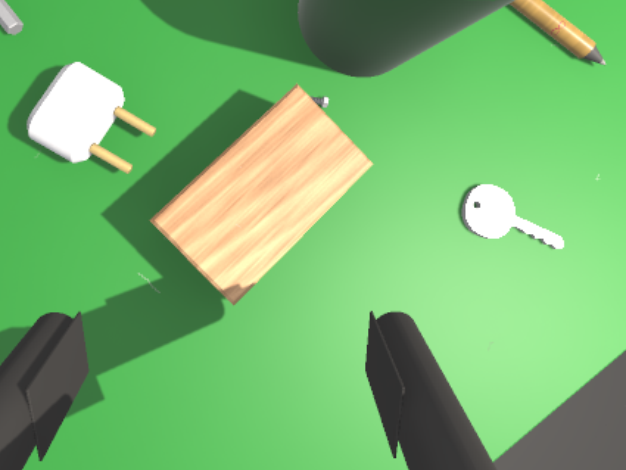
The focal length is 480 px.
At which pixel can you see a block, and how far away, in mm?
(262, 193), 189 mm

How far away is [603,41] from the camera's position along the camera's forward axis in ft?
0.897

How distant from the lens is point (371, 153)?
235mm

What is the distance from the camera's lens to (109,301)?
0.658 feet

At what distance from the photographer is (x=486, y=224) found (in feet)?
0.803

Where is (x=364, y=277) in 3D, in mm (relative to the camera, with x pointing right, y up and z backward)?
(24, -20, -231)

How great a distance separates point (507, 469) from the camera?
103.1 cm

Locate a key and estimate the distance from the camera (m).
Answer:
[500, 217], 0.247 m

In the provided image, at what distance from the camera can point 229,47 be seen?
220mm

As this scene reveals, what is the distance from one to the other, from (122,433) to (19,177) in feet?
0.387

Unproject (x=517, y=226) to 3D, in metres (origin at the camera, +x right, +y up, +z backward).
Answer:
(0.101, 0.005, -0.250)

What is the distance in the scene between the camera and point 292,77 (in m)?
0.227

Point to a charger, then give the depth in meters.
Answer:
(81, 115), 0.183 meters

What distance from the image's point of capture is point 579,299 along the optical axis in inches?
10.21
